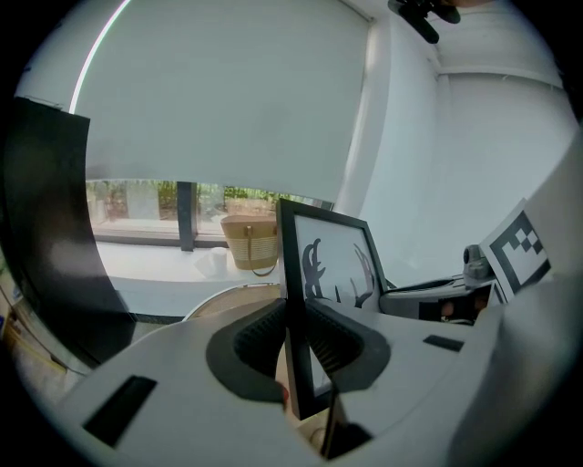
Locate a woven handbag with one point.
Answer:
(250, 242)

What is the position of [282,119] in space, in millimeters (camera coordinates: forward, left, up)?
(557, 49, 552)

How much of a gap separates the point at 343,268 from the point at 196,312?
0.46 meters

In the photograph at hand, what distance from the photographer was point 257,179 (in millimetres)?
629

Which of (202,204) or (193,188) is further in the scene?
(202,204)

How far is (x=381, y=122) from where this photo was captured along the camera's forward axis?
591mm

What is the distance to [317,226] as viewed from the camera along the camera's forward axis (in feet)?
0.49

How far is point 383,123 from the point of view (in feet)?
1.89

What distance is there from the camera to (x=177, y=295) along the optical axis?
19.35 inches

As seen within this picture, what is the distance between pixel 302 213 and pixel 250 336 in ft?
0.39

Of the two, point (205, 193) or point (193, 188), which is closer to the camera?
point (193, 188)

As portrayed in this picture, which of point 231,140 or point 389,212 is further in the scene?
point 389,212

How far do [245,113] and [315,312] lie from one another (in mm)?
745

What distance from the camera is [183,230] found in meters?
0.62

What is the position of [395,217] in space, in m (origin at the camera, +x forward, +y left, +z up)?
(0.941, -0.815, 0.119)

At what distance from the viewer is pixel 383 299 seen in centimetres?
14.0

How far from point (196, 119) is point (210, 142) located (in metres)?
0.13

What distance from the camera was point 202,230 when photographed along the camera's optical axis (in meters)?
0.80
